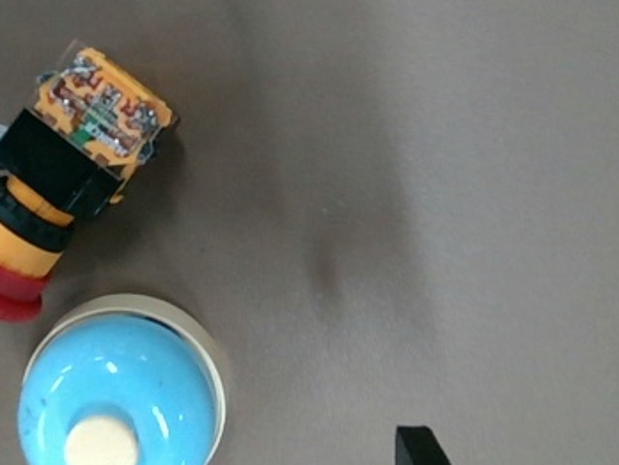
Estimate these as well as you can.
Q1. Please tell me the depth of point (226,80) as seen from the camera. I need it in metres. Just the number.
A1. 0.202

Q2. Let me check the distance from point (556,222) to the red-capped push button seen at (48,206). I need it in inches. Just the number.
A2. 5.9

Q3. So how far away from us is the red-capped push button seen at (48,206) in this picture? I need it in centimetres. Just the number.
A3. 18.0

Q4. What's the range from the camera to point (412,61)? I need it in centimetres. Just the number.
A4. 20.4

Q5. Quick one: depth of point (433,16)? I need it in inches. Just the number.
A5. 7.9

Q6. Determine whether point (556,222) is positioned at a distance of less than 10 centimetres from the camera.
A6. no

